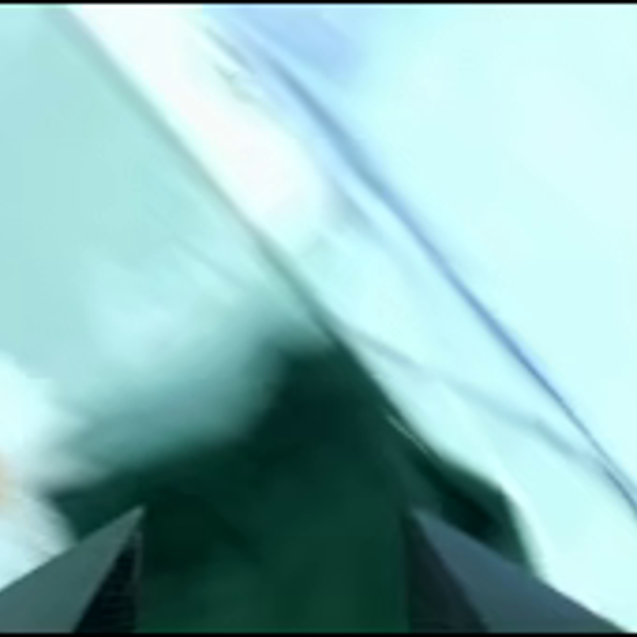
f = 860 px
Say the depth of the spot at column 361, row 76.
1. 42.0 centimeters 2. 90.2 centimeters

1.

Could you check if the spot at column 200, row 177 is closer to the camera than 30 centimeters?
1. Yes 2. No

2.

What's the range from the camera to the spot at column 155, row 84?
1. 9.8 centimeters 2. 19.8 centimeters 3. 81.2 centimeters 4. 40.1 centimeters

4.

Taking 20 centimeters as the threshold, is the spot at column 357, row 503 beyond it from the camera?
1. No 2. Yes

2.

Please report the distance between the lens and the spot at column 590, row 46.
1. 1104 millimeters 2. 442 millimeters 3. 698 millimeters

2.

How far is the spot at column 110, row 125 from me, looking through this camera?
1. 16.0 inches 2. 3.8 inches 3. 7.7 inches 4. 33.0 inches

1.

